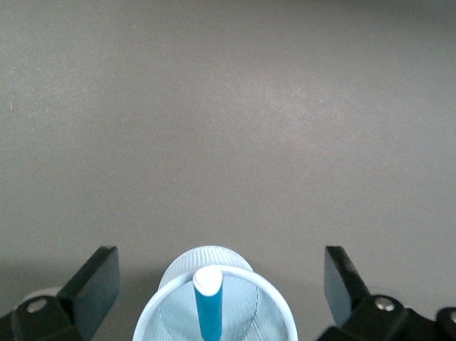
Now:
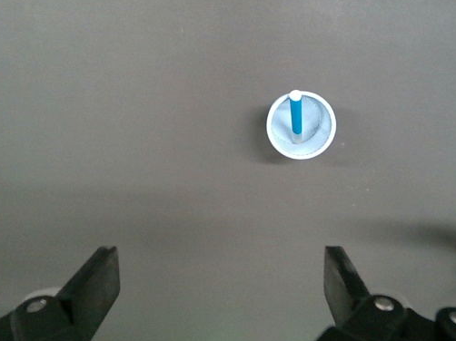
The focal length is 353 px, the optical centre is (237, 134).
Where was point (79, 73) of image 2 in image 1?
out of view
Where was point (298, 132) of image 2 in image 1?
[216, 340]
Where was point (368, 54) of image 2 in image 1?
[347, 185]
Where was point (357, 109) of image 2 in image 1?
hidden
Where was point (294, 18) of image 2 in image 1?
[225, 111]
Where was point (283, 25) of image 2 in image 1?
[205, 121]
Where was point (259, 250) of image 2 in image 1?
out of view
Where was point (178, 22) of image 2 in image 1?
[7, 90]
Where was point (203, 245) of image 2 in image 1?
out of view
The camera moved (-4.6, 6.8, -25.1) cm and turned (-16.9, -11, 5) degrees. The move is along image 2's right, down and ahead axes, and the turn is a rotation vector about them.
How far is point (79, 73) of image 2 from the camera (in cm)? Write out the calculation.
In image 1: out of view, so can't triangulate
Depth by eye ≈ 56.6 cm
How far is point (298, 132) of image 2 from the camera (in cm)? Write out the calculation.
In image 1: (216, 340)
Lens distortion: small
Corrected for the turn = (216, 340) rotated by (16.9, 11, -5) degrees = (295, 217)
Parallax in y = 217 − 132 = 85 px
Pixels from centre = 217 − 134 = 83 px
Depth = (focal length × move down − pixels from centre × move ahead) / parallax = (353 × 6.8 − 83 × (-25.1)) / 85 = (2400.4 − (-2083.3)) / 85 = 4483.7 / 85 = 52.7 cm
